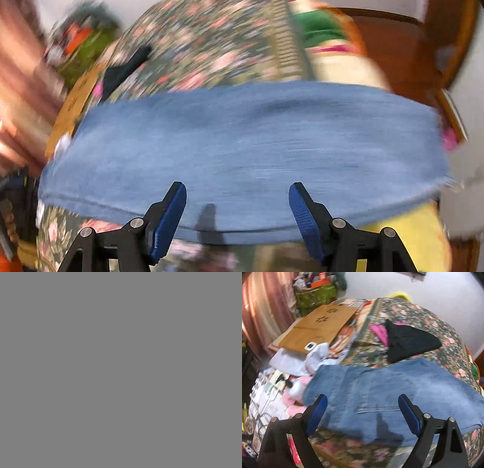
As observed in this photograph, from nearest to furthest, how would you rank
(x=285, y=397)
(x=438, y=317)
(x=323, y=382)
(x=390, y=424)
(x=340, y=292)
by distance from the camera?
(x=390, y=424), (x=323, y=382), (x=285, y=397), (x=438, y=317), (x=340, y=292)

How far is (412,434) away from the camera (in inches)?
5.09

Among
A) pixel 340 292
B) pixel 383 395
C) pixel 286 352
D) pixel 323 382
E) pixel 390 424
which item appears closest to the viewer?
pixel 390 424

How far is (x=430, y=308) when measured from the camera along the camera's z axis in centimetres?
102.5

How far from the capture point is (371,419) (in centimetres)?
17.0

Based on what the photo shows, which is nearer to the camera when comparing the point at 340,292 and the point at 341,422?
the point at 341,422

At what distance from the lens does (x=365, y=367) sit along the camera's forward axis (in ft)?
0.913

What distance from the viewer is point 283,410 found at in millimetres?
310

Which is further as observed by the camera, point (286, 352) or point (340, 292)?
point (340, 292)

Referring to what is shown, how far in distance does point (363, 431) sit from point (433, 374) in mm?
240

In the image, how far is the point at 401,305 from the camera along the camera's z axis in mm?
570

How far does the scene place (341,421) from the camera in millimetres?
172

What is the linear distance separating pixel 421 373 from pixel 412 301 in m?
1.452

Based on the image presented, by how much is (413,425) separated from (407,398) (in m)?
0.032

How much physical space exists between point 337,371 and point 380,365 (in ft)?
0.498

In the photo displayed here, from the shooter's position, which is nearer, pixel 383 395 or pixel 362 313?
pixel 383 395

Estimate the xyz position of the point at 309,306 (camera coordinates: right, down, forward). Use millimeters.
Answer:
(-802, -955, 1078)

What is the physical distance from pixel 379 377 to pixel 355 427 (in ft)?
0.434

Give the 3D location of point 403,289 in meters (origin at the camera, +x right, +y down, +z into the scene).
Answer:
(0.582, -1.151, 0.965)

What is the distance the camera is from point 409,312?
1.831ft

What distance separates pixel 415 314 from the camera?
0.554 metres

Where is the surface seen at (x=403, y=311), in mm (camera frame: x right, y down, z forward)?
(287, -408, 558)

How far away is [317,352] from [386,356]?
0.263 m
